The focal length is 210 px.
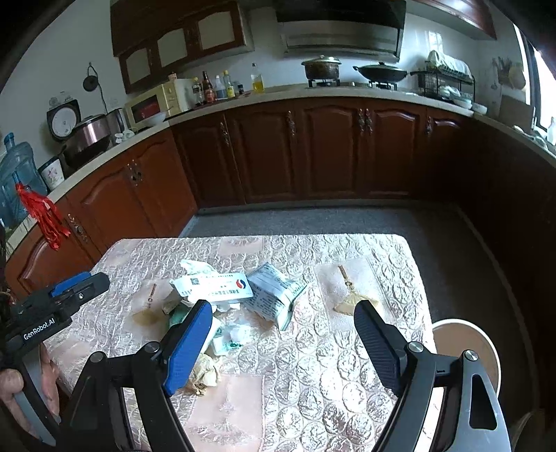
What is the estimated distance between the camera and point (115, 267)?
1.509 ft

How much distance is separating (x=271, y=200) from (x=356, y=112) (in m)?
0.788

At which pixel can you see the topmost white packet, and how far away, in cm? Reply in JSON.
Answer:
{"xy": [212, 287], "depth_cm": 29.8}

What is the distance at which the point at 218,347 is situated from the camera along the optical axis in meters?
0.277

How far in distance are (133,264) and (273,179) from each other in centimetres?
103.4

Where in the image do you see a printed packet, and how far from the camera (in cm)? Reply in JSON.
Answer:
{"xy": [275, 296], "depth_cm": 31.5}

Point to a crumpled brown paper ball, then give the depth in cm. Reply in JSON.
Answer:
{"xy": [207, 374], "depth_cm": 24.3}

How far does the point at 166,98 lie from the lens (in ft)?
3.547

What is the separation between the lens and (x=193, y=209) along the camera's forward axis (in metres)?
1.431

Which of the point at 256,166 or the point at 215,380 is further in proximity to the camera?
the point at 256,166

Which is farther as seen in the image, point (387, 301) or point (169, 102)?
point (169, 102)

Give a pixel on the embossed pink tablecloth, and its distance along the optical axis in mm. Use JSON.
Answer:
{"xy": [348, 365], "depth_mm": 242}

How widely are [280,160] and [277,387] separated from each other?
121.6 centimetres

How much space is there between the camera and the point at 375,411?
0.178 meters

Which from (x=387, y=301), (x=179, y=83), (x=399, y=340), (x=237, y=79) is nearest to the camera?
(x=399, y=340)

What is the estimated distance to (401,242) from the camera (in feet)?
1.295

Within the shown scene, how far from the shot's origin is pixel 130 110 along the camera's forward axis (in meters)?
1.095

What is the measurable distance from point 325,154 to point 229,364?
3.955 feet

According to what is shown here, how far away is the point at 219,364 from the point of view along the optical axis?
0.272 metres

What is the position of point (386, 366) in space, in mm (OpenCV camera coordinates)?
(44, 48, 69)

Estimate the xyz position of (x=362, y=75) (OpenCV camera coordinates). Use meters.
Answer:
(0.608, -1.248, 1.095)
